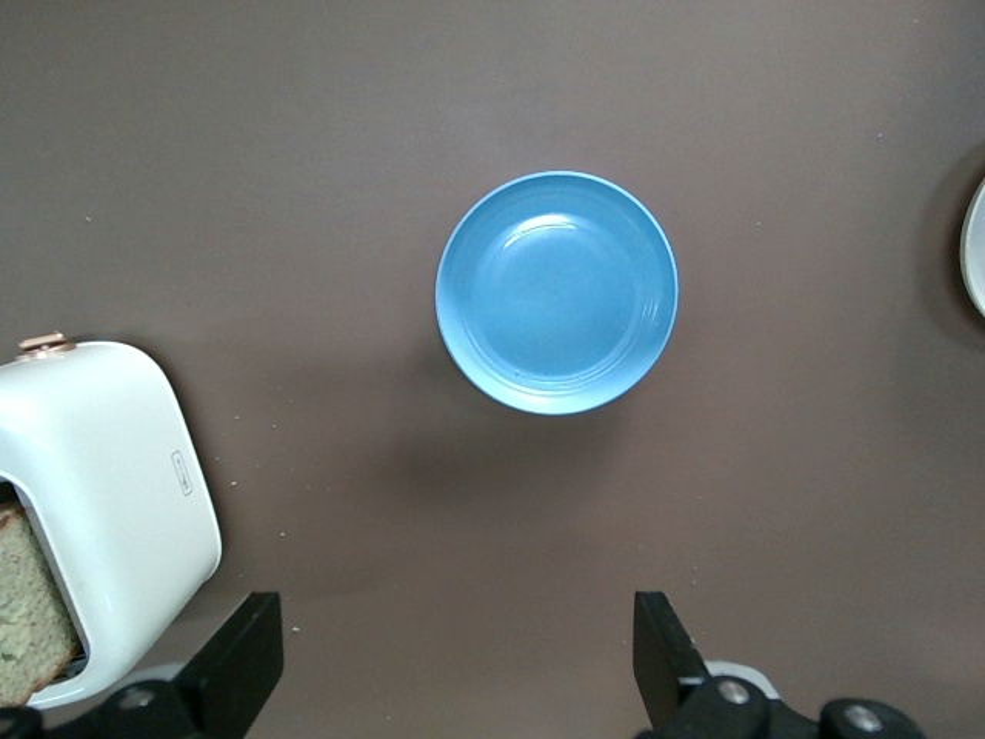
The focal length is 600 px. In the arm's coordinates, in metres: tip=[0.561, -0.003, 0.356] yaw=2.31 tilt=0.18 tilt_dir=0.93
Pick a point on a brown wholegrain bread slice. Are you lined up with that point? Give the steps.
Brown wholegrain bread slice: at (31, 616)
Where the gripper would land: (470, 342)
Error right in the image ≈ -0.274 m
Error up in the image ≈ -0.129 m
Image right, in the arm's axes = (cos(yaw), sin(yaw)) = (cos(2.31), sin(2.31)) = (-0.674, 0.739)
Image up, in the arm's axes = (-sin(yaw), cos(yaw)) = (-0.739, -0.674)
Move = error right × image right + error up × image up = -0.274 × (-0.674, 0.739) + (-0.129) × (-0.739, -0.674) = (0.280, -0.116) m
Goal = tip + move = (0.561, -0.003) + (0.280, -0.116) = (0.841, -0.119) m
Distance to move = √(0.280² + (-0.116)²) = 0.303 m
Lined up (within 0.02 m)? 0.303 ≥ 0.02, so no
